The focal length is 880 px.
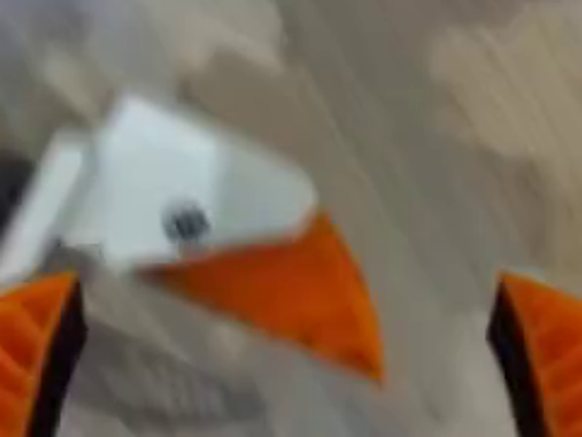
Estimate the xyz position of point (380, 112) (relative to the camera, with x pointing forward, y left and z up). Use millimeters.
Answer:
(379, -38, 45)

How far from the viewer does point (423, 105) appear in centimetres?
37.8

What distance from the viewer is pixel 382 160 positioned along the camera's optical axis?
0.39 m

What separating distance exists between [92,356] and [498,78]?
221 mm

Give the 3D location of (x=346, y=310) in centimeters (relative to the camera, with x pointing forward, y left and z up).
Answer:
(22.5, -1.4, -2.4)

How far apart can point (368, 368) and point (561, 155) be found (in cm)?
19.2

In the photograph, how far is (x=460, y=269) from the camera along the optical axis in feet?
1.31

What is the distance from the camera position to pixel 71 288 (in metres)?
0.17

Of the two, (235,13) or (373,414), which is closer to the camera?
(235,13)

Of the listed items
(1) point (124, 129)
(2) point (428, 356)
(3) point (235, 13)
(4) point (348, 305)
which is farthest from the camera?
(2) point (428, 356)

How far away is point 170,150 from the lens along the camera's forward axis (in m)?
0.20

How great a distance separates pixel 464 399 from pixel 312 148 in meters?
0.14

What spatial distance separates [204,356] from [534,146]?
0.578 feet

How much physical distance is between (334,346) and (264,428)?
20.9cm

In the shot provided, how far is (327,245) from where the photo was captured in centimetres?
22.1

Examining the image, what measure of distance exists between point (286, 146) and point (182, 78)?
5.2cm

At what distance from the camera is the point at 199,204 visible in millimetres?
208

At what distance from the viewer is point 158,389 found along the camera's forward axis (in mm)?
418

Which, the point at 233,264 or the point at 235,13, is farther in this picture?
the point at 235,13

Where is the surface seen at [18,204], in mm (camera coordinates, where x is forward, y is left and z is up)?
(201, 63, 3)

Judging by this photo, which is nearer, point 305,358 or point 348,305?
point 348,305

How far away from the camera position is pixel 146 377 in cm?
41.6

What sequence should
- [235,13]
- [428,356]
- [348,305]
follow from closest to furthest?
[348,305]
[235,13]
[428,356]
